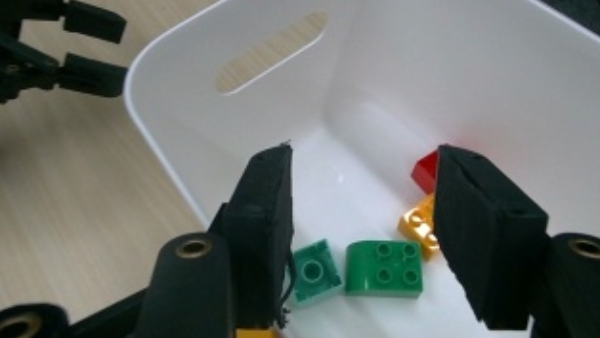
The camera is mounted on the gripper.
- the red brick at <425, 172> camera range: 11.3 inches.
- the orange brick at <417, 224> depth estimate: 10.6 inches.
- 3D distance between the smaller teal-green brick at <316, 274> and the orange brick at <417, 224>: 2.9 inches.
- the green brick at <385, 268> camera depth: 10.1 inches.
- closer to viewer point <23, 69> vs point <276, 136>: Point <23, 69>.
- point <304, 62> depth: 10.9 inches.
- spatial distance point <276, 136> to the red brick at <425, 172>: 4.4 inches.
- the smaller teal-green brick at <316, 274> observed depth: 10.3 inches.
